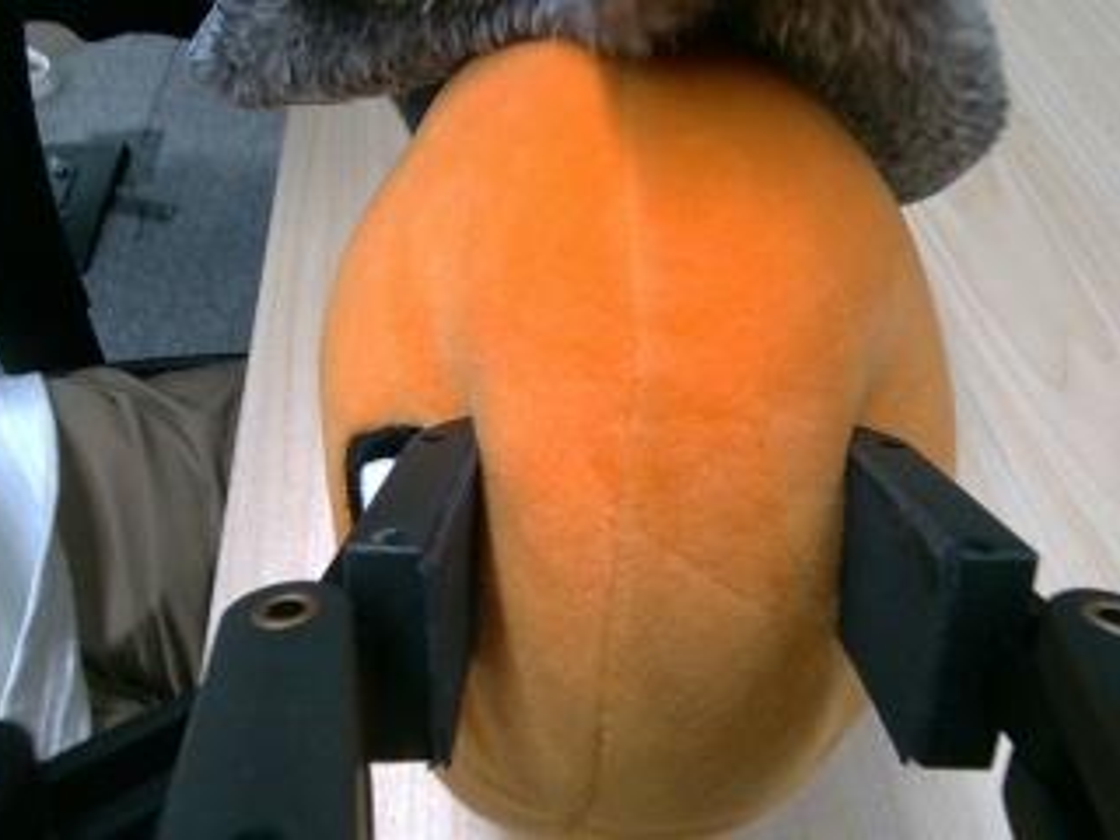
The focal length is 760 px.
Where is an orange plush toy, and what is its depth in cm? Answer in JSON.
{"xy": [631, 288], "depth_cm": 8.4}
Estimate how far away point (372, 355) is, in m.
0.103
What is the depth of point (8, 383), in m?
0.304
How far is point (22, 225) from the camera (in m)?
0.386
